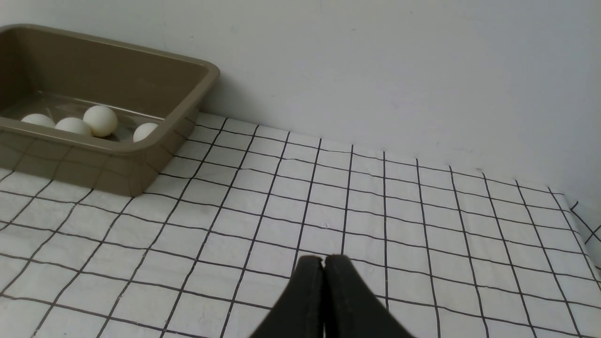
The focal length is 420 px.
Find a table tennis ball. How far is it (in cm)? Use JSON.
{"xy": [99, 116], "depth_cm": 54.0}
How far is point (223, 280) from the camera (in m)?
0.411
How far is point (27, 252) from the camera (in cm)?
40.4
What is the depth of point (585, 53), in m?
0.506
